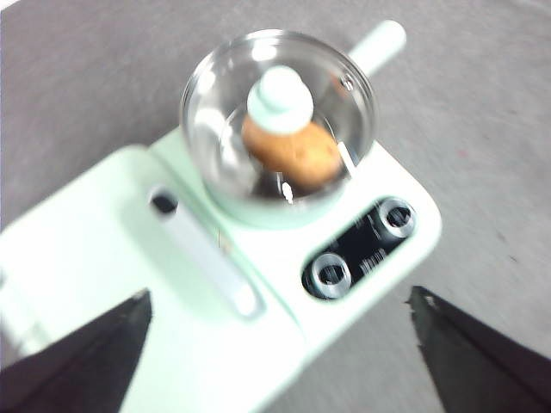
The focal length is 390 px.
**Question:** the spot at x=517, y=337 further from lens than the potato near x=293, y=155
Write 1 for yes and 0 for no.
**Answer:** 1

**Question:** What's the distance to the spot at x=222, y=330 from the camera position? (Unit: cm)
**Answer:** 32.2 centimetres

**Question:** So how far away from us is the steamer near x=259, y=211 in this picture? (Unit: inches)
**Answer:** 12.2 inches

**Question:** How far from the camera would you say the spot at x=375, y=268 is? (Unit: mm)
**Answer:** 370 millimetres

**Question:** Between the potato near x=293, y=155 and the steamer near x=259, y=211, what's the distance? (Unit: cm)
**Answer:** 5.3 centimetres

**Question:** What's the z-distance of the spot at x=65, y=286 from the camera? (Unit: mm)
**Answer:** 329 millimetres

